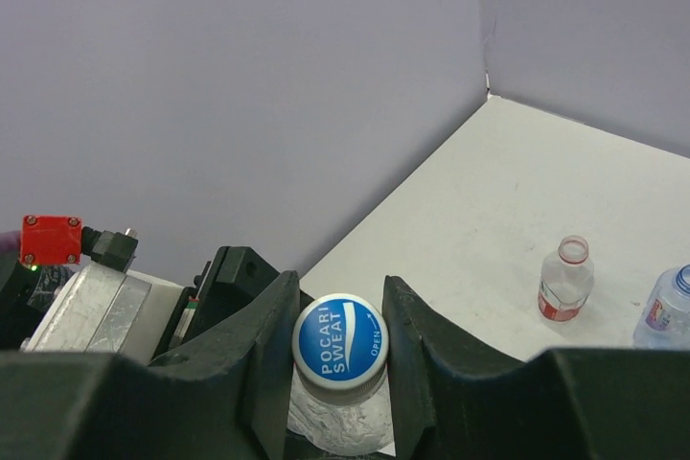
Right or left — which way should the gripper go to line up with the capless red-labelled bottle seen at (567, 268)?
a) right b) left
a
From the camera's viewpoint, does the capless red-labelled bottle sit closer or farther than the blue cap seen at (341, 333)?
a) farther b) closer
a
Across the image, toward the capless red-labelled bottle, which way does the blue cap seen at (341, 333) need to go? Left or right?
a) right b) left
a
